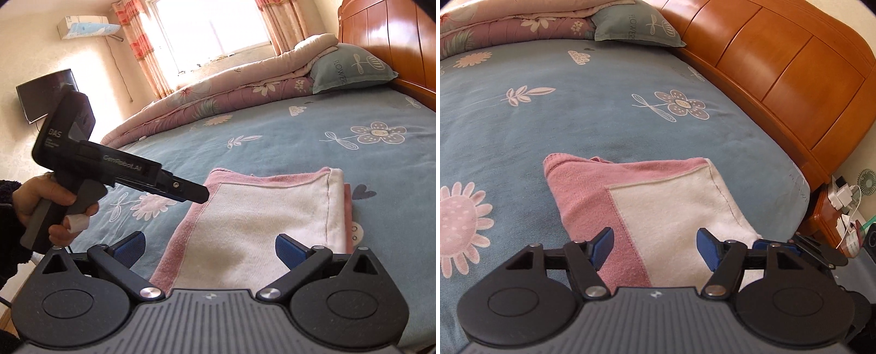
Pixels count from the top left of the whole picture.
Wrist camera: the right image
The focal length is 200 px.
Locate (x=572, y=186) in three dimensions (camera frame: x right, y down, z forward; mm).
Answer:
(-94, 2, 216)

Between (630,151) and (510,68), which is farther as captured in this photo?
(510,68)

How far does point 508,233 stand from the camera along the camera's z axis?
7.36 inches

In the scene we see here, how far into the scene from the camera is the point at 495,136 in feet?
0.840

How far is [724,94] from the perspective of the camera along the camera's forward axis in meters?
0.728

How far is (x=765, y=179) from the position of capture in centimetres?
44.5

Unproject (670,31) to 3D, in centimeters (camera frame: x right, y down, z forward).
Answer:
(7.0, -71.9, 75.6)

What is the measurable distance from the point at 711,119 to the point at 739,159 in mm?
154

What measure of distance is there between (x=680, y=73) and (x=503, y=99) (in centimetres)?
63.1

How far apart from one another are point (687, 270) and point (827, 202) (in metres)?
0.626

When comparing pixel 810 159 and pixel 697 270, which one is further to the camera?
pixel 810 159

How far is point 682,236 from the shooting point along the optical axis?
22.4 centimetres

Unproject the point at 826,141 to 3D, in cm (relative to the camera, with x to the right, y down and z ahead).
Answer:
(58.2, -14.6, 50.0)

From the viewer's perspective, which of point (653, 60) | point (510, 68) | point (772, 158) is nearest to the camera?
point (510, 68)

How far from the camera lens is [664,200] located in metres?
0.249

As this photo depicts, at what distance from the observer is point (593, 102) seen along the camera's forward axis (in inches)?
15.57

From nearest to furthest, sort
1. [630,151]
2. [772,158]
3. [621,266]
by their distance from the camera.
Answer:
[621,266] < [630,151] < [772,158]

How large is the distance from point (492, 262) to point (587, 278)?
19.1 cm

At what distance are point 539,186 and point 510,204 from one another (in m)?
0.048

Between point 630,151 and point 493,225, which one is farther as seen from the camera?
point 630,151

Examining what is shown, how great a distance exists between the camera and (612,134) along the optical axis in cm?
35.0

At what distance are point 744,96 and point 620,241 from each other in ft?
2.401

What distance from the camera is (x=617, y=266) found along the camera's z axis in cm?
17.4
